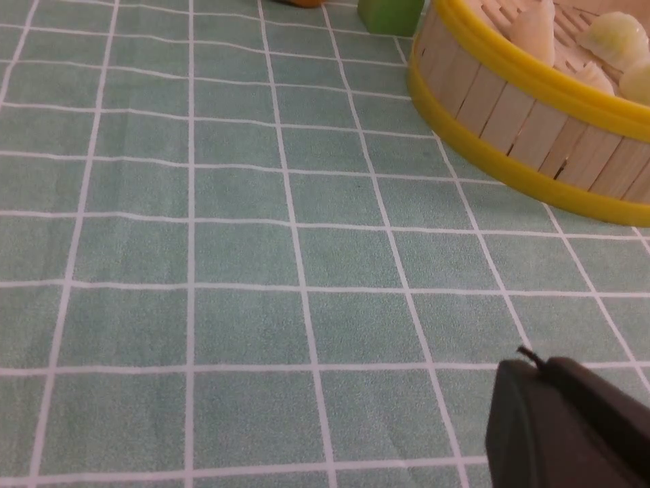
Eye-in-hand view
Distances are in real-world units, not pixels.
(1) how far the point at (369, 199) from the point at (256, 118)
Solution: 8.4 cm
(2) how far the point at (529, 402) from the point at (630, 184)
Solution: 26.6 cm
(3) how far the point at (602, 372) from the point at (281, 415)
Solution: 14.3 cm
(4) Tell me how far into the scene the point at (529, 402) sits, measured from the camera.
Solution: 10.0 cm
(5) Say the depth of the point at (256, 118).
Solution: 34.6 cm
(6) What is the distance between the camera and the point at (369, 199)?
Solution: 31.7 cm
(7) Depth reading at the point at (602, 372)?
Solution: 26.9 cm
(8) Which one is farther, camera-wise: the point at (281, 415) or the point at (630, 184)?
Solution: The point at (630, 184)
